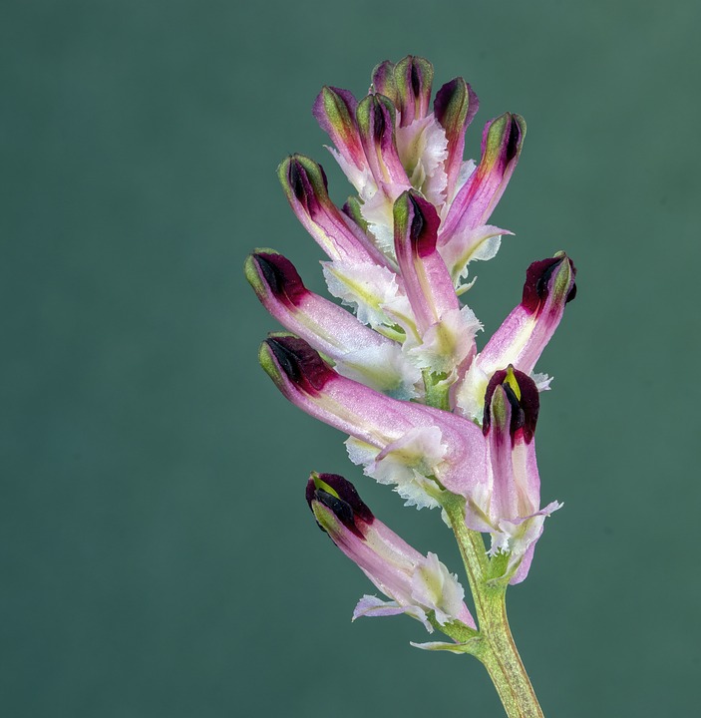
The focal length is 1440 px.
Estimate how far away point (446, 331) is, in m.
0.038
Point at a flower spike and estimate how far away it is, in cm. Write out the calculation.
Pixel: (420, 354)
Endpoints: (380, 65), (510, 713)
Size in the image = sqrt((510 - 380)^2 + (713 - 65)^2) = 661 px
Physical size ≈ 1.8 cm
Depth = focal length * physical size / size in the image = 1440 * 1.8 / 661 = 3.9 cm
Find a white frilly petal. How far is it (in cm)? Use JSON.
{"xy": [382, 370], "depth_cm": 3.8}
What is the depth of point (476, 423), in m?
0.038
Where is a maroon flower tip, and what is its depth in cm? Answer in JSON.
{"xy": [300, 363], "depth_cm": 3.8}
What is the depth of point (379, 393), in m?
0.038
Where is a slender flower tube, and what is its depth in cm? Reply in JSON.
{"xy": [381, 427], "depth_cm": 3.7}
